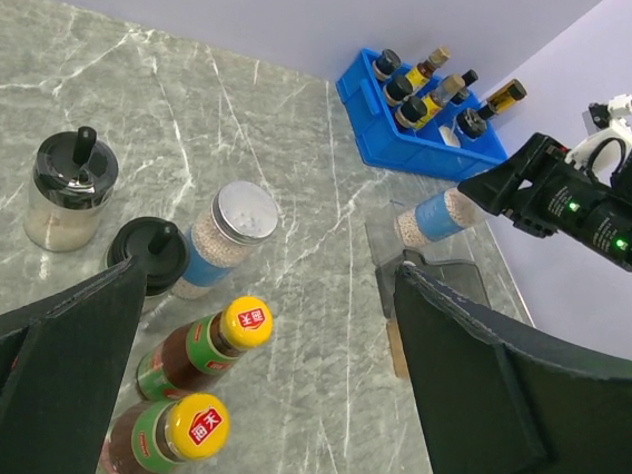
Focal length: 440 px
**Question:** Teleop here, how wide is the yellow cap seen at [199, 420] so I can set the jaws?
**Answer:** 3.4 cm

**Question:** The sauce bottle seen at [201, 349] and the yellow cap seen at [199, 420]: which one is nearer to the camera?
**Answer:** the yellow cap

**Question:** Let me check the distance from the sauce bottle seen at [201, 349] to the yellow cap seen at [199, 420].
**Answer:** 7.1 cm

